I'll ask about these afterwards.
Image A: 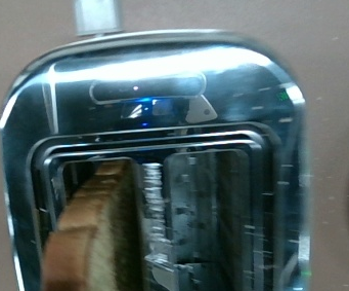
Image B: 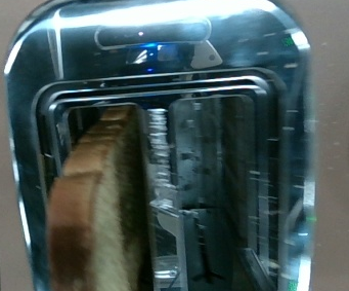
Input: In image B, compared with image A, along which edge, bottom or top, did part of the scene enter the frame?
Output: Bottom.
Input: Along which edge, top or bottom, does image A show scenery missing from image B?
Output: Top.
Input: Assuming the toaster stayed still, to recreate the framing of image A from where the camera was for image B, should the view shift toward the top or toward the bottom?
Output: Toward the top.
